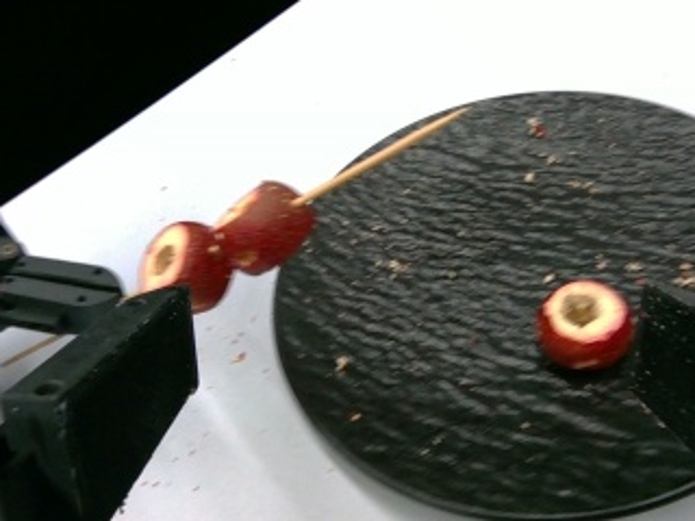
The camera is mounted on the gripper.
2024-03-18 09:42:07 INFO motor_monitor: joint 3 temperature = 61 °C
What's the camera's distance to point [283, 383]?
21.9 cm
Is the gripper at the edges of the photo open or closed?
The gripper looks open, with its black jaws spread apart at the left and right edges.
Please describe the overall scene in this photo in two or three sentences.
A round black plate with a rippled surface sits on a white surface, with one cored red fruit and some scattered crumbs on it. To the left, two more red fruits are threaded on a thin wooden skewer. Black gripper parts are visible at the left and right edges of the photo.
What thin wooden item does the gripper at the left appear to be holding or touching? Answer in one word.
Skewer
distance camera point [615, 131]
21.6 cm
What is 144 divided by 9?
144 divided by 9 is 16.
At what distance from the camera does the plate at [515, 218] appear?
21.7 cm
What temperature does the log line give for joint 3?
The log line gives a temperature of 61 °C for joint 3.
